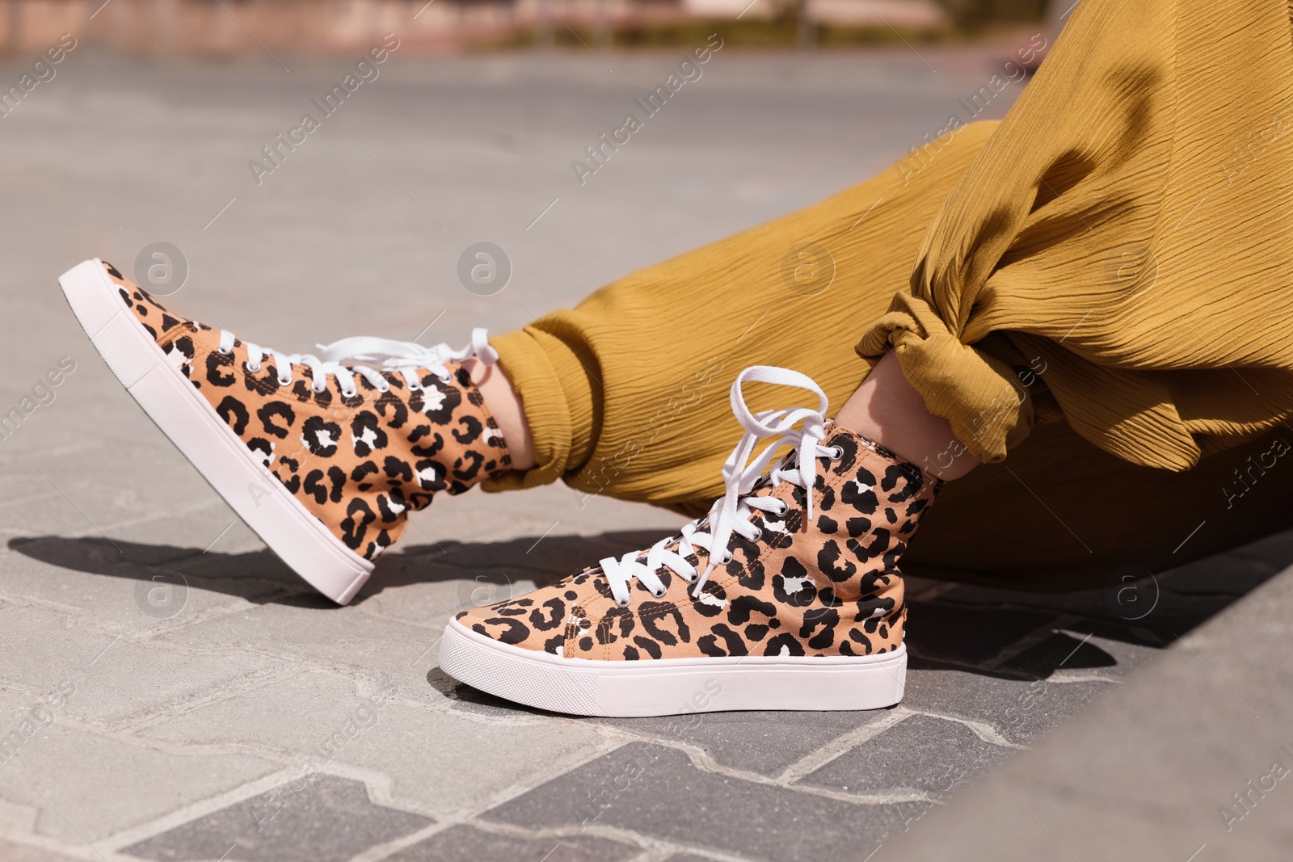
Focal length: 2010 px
1. When you look at this photo, can you tell me which of the two, point [1265, 21] or the white shoelace at [360, 355], is positioned farther away from the camera that took it?
Probably the white shoelace at [360, 355].
2. Depth to the leopard print sneaker at [727, 590], please. Answer in cm.
Around 113.6 centimeters.
3. What is the distance between the camera and point [1144, 641]? Answer in cm.
Approximately 128.8 centimeters.
4. Find the distance between the leopard print sneaker at [727, 590] and the white shoelace at [360, 355]. Answer in cm.
They're about 31.3 centimeters apart.
5. How much distance separates the camera from point [1282, 378]? Answer in cm.
Close to 111.2 centimeters.
